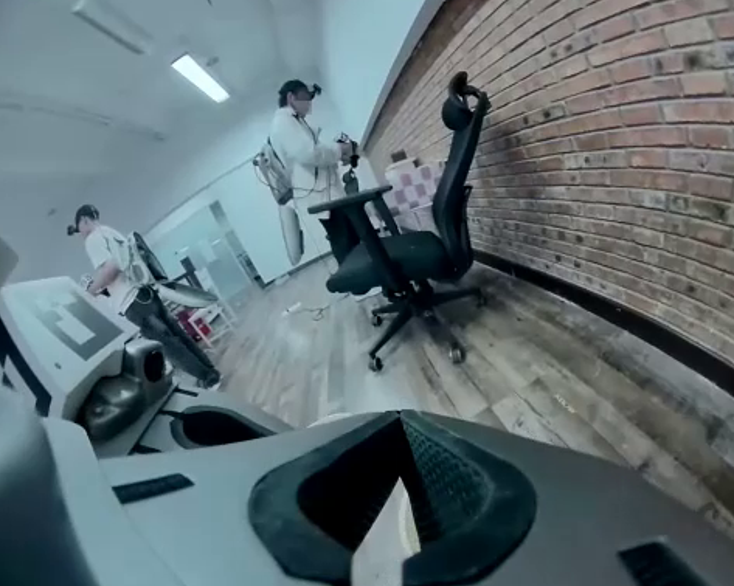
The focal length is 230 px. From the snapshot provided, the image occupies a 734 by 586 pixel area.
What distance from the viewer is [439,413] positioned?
0.730m

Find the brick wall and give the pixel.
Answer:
(677, 137)

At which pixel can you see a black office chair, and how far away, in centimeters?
(401,251), 96.9 centimeters

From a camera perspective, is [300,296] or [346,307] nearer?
[346,307]

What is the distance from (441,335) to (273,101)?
4.541 metres

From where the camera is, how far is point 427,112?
1.278 meters

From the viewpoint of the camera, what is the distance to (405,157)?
1783 mm

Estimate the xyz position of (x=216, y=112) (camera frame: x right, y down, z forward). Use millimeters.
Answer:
(-2692, -3091, 3187)

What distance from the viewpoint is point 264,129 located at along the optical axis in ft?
11.242

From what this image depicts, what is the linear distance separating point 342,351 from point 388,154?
225.5 cm

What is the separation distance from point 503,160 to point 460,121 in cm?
32.6

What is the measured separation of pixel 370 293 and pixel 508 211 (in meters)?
1.212

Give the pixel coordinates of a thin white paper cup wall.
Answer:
(379, 561)

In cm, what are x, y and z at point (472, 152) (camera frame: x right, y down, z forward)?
(32.3, -45.0, 63.1)

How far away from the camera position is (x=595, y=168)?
18.91 inches

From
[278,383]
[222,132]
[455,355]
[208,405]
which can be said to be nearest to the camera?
[208,405]

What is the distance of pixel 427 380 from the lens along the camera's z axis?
88.6 centimetres

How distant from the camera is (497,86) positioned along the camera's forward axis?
67.5 cm

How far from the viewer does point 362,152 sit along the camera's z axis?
3.442 m

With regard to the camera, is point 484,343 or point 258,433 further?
point 484,343
